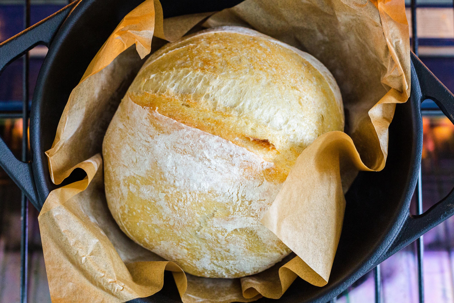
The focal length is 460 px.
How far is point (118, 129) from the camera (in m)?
0.39
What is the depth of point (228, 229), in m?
0.36
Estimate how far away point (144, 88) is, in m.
0.38
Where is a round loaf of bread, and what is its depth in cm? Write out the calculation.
Pixel: (215, 146)
Edges: (157, 253), (273, 39)
Size in the image = √((273 − 157)² + (253 − 39)²) = 243 px
True size ≈ 19.5 cm
Distance = focal length × true size ÷ size in the image = 460 × 19.5 ÷ 243 = 36.9 cm
